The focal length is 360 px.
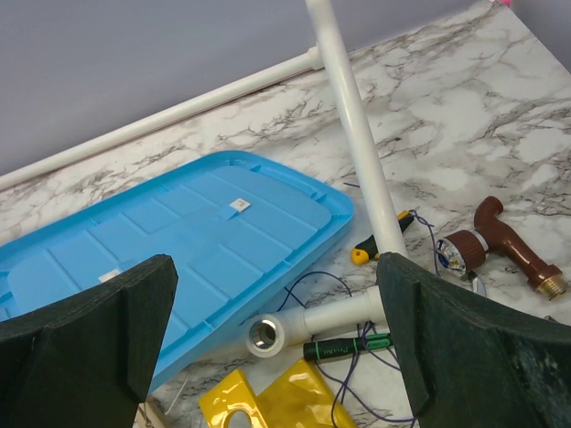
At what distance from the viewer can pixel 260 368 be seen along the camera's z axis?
36.0 cm

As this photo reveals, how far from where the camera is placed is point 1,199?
0.705 m

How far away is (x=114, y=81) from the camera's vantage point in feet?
1.888

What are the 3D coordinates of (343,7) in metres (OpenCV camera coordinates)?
(0.086, -0.305, 0.526)

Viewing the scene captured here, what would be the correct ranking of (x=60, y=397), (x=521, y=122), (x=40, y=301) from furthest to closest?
(x=521, y=122) → (x=40, y=301) → (x=60, y=397)

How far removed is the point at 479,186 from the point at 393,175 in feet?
0.305

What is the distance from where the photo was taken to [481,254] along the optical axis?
31.5 cm

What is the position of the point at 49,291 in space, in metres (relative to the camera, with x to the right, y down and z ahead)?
(-0.209, 0.069, 0.318)

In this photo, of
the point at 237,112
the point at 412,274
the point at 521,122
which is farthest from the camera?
the point at 237,112

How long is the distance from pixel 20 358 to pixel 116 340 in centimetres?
3.6

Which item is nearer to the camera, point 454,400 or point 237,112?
point 454,400

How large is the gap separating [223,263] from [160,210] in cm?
12.3

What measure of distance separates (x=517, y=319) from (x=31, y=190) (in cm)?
81.3

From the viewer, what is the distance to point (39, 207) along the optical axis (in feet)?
2.121

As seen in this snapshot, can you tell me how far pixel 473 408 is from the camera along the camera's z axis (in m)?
0.074

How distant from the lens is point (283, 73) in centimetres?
57.7

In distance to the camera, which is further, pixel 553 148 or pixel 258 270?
pixel 553 148

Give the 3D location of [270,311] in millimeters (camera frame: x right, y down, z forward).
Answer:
(-16, 104, 384)

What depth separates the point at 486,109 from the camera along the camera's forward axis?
42.8 cm

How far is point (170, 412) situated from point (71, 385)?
1.119 ft

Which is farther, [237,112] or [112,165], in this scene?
[112,165]

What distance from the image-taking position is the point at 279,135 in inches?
20.77

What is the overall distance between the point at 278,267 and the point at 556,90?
0.381m
